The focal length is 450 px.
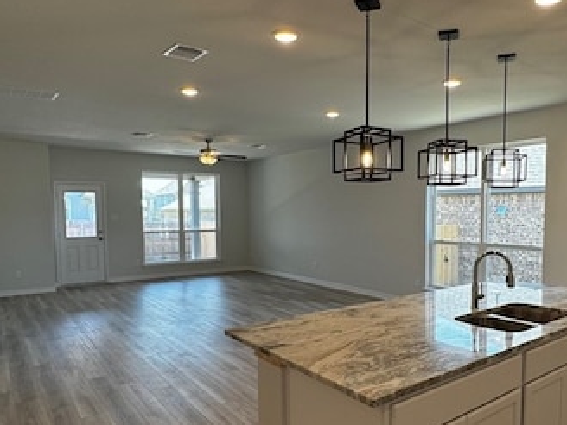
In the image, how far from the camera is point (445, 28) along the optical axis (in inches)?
112

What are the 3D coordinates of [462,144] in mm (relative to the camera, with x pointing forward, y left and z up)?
(2792, -1152, 427)

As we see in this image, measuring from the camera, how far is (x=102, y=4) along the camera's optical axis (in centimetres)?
271

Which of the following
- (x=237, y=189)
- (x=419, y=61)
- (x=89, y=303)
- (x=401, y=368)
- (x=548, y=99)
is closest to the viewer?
(x=401, y=368)

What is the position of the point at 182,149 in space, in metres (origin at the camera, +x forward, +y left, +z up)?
(8.73, 1.80, 1.13)

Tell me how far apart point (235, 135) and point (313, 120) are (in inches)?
65.6

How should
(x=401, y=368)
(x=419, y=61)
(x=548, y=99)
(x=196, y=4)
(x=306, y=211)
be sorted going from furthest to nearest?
(x=306, y=211)
(x=548, y=99)
(x=419, y=61)
(x=196, y=4)
(x=401, y=368)

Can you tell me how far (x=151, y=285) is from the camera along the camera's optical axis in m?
8.88

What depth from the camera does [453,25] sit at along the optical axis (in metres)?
2.78

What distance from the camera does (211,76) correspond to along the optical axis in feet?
13.4

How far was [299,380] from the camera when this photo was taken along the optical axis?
191 centimetres

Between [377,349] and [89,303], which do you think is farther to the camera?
[89,303]

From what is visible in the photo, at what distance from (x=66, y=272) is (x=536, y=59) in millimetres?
8458

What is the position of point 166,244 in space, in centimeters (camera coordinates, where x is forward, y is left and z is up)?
(998, 242, -73)

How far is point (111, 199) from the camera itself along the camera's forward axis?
9306 millimetres

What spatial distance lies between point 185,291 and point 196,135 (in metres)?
2.86

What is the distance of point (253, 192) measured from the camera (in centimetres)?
1064

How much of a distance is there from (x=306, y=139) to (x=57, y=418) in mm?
5323

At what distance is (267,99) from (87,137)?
3.95 m

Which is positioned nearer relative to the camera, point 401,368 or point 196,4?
point 401,368

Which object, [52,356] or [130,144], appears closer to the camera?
[52,356]

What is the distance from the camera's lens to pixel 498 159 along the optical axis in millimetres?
3330

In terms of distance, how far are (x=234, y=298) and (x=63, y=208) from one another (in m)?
3.80
